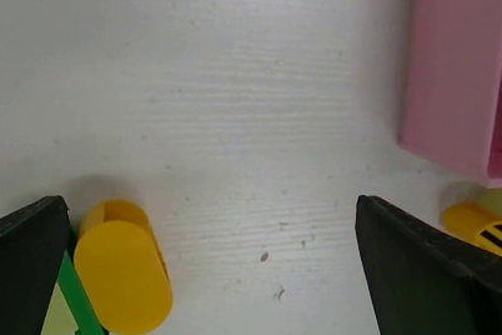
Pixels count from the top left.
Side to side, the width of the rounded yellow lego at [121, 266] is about 4.0 cm.
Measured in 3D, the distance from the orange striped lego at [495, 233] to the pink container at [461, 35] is 12.1 cm.
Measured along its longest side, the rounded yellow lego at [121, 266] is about 6.8 cm.
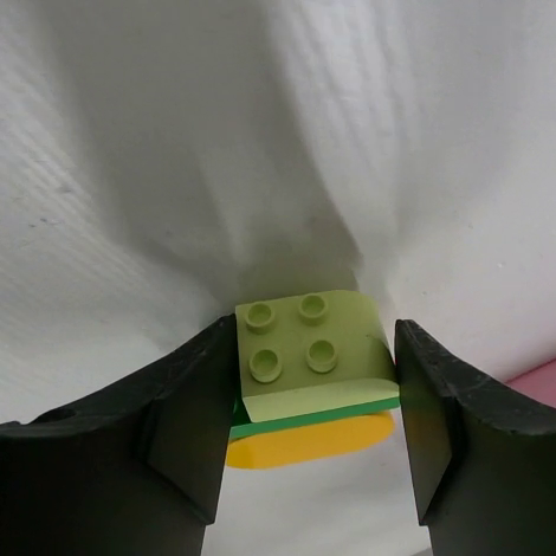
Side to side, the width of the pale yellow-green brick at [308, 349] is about 4.4 cm.
